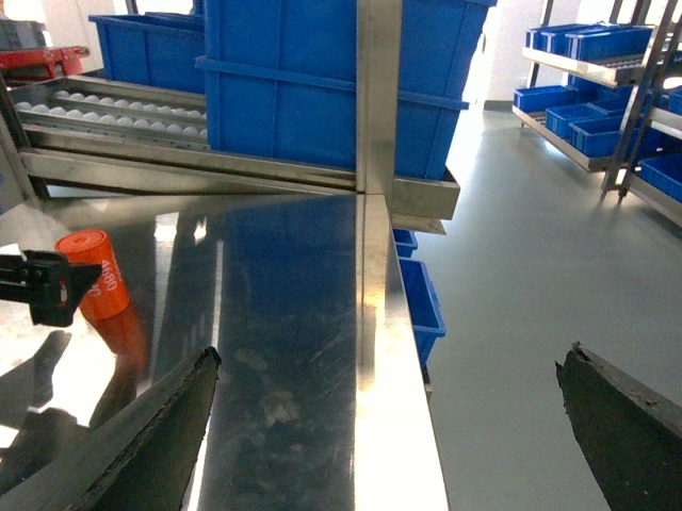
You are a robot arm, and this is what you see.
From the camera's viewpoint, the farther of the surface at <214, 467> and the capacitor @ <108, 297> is the capacitor @ <108, 297>.
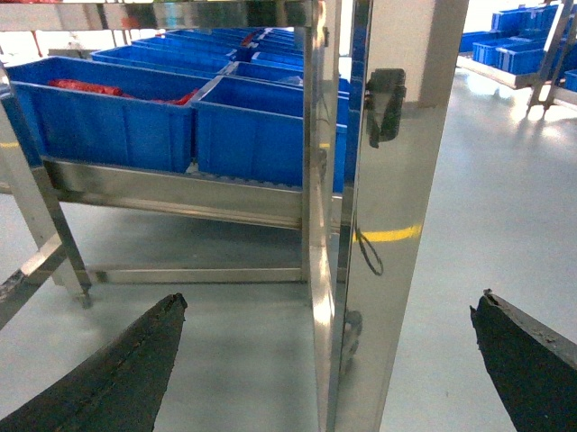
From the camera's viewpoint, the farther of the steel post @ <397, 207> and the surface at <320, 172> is the surface at <320, 172>.
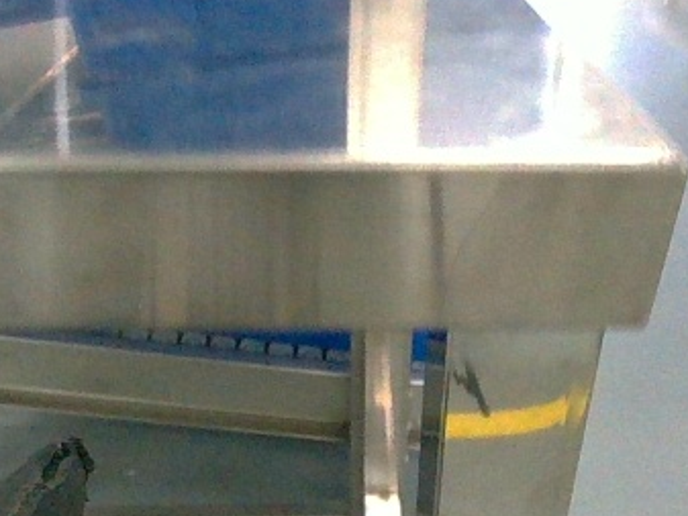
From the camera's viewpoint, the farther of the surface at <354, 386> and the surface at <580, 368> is the surface at <354, 386>.
